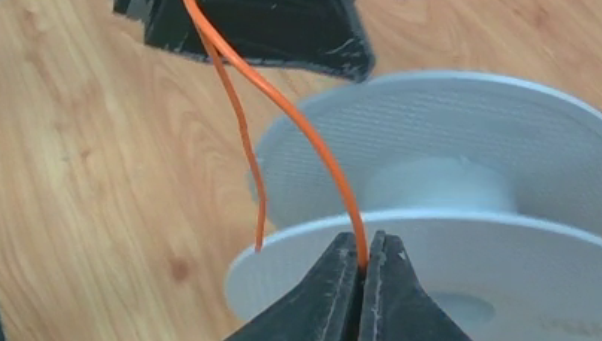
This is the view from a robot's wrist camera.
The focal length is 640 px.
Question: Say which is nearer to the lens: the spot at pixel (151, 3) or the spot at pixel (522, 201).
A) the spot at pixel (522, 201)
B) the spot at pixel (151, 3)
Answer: B)

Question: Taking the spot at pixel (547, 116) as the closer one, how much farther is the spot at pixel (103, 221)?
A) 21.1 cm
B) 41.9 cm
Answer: A)

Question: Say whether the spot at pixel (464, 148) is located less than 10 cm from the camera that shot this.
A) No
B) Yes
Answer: A)

